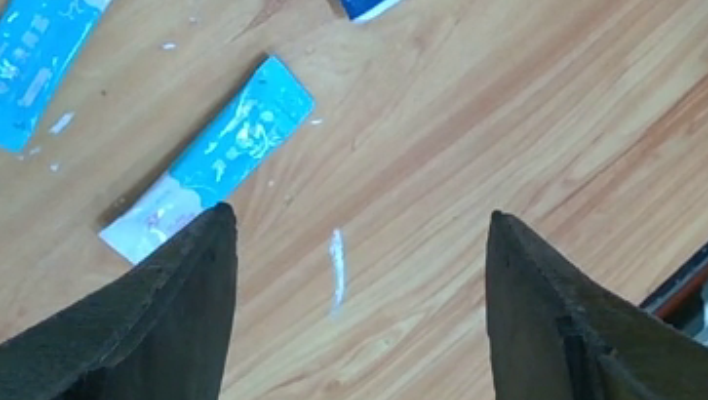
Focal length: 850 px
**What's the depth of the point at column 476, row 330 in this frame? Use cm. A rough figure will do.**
Maybe 33 cm.

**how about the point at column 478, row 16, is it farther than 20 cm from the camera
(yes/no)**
yes

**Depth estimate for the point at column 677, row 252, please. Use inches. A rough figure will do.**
It's roughly 14 in from the lens.

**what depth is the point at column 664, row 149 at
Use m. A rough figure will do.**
The point at column 664, row 149 sits about 0.34 m away.

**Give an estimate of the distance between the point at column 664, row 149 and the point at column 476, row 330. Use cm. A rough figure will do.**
It comes to 11 cm.

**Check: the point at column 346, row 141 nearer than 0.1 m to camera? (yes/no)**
no

